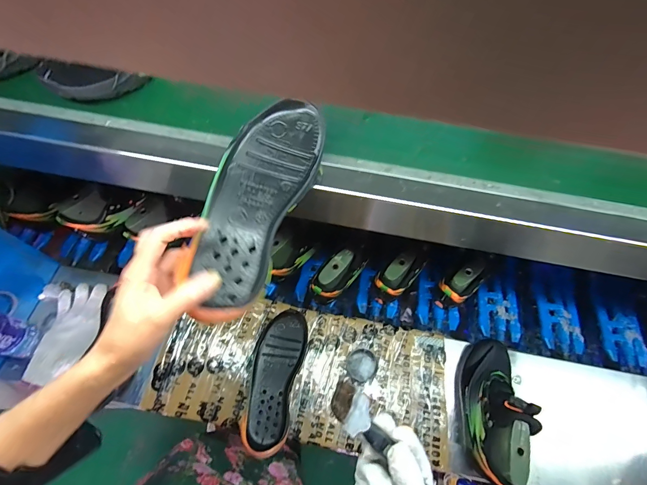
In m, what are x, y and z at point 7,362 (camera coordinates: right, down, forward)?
(-0.601, 0.228, 0.627)

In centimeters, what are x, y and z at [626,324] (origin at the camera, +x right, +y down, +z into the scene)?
(69.4, 18.8, 76.7)

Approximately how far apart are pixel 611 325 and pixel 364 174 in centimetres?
76.4

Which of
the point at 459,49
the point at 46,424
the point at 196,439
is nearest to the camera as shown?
the point at 46,424

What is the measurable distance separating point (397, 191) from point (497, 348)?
44.1 centimetres

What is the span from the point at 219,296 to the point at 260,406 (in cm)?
35.7

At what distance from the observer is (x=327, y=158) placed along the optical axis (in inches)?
16.24

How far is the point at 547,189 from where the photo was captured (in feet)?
1.37

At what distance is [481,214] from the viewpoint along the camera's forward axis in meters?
0.38

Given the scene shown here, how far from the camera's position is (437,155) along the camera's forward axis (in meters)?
0.42

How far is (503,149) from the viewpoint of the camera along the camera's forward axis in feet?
1.40

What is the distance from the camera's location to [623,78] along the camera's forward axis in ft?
1.54

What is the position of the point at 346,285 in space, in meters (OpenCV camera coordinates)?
(0.049, 0.091, 0.709)

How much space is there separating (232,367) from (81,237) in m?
0.46

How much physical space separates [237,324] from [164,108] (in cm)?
42.0

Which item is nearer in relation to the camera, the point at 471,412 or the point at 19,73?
the point at 19,73

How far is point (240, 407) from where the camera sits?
614 mm

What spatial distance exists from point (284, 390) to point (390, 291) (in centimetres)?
27.5

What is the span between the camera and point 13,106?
0.42 m

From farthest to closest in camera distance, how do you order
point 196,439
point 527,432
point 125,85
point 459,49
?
point 196,439 > point 459,49 > point 527,432 > point 125,85

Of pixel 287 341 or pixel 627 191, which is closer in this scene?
pixel 627 191

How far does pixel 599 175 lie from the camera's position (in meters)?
0.42

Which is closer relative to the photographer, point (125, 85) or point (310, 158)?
point (310, 158)
